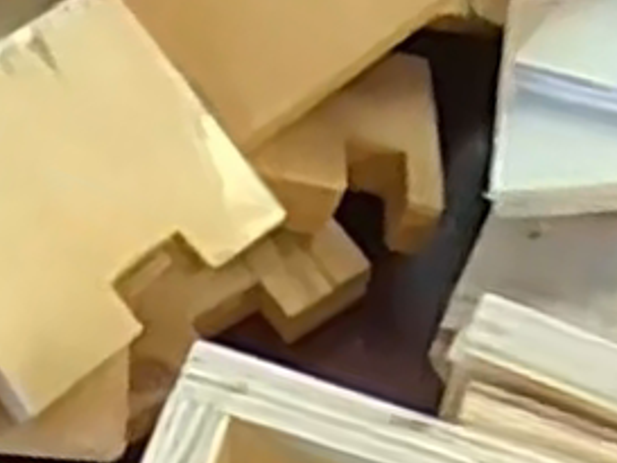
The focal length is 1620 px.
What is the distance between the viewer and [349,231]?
0.496m

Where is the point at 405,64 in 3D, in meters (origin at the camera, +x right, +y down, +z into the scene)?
(0.031, -0.053, 0.514)

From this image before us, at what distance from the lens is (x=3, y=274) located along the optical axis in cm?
40.8

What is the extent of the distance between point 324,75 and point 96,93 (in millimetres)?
66

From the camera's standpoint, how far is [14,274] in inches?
16.10

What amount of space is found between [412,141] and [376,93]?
2.2 centimetres

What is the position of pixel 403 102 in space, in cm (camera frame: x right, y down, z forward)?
(3.0, -4.0, 50.2)

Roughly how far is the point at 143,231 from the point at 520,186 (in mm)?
104

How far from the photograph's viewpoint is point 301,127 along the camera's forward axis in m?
0.472

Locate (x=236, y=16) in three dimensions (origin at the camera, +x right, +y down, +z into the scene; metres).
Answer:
(-0.020, -0.061, 0.453)

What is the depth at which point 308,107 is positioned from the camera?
0.459 m

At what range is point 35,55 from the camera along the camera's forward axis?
16.79 inches

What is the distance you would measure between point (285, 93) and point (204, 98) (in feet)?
0.075

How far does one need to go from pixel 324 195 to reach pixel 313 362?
0.055m

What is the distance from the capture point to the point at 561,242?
18.12 inches

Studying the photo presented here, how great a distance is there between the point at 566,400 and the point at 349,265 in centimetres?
10.6

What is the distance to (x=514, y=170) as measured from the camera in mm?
449

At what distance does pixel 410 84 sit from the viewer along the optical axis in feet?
1.674
